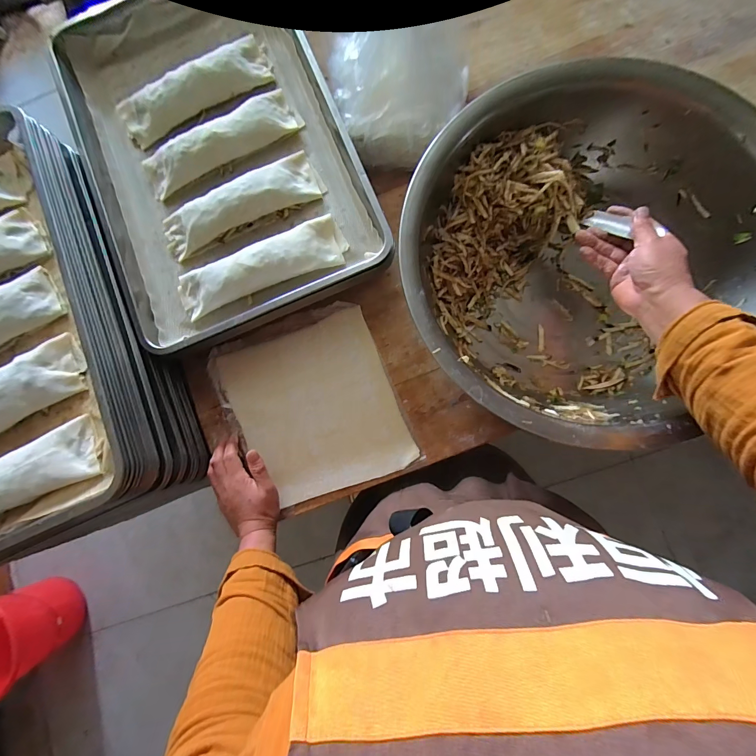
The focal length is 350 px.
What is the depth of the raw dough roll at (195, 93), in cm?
57.9
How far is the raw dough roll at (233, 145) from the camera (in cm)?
56.5
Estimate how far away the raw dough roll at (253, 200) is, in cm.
55.0
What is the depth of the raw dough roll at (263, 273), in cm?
53.4
